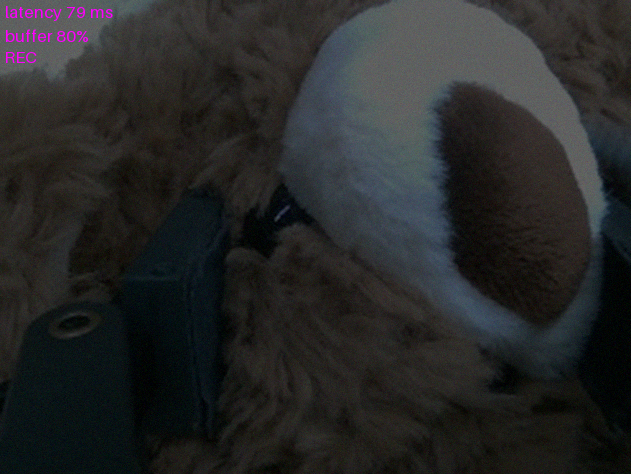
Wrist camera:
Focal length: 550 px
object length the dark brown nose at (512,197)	34 mm
